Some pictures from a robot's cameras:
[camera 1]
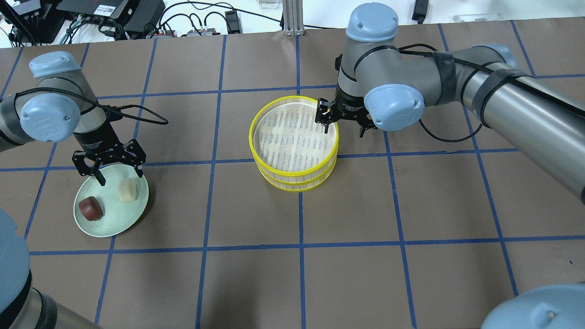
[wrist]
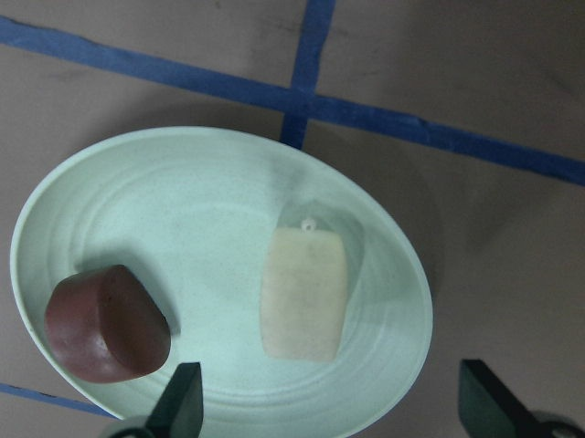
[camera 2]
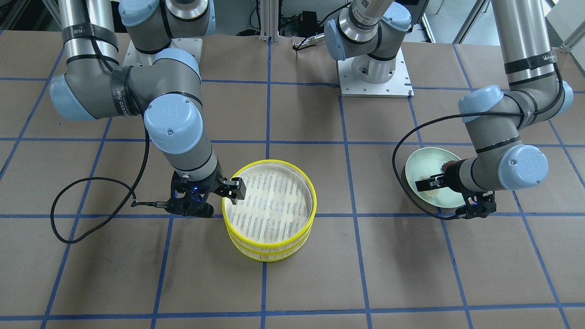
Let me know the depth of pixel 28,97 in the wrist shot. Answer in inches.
7.1
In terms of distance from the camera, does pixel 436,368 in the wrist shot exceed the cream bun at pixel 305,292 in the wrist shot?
yep
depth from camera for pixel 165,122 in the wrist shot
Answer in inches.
7.1
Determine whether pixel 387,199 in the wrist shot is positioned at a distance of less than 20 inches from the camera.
yep
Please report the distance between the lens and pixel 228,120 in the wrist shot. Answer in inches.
7.0
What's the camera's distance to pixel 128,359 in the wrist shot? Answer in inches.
7.9
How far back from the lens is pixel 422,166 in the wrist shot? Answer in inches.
7.1
